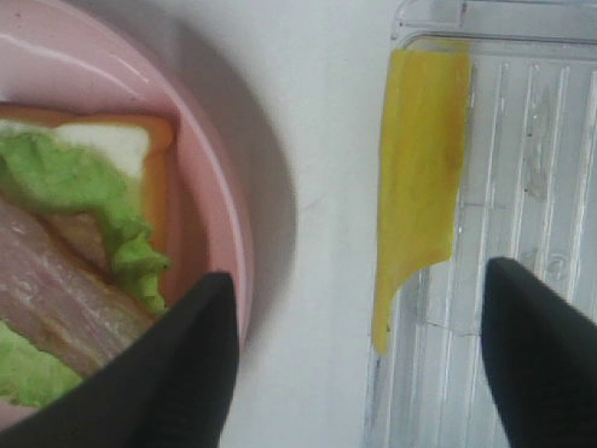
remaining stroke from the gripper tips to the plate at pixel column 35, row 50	14.1 cm.
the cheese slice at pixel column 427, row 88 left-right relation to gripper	Right.
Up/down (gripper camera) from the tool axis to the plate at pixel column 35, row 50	Up.
